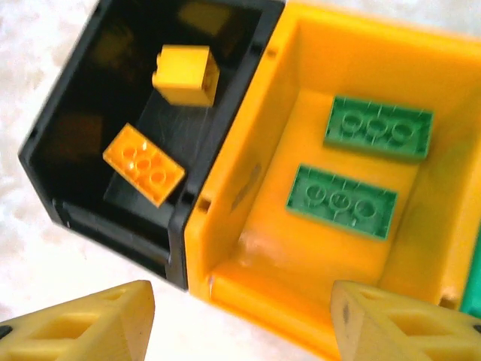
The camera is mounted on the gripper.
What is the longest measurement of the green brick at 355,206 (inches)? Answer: 2.5
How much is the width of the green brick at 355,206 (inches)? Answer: 1.2
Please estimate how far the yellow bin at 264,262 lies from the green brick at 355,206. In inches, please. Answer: 2.9
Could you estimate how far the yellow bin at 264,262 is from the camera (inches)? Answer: 8.3
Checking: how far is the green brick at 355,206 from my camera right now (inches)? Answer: 7.3
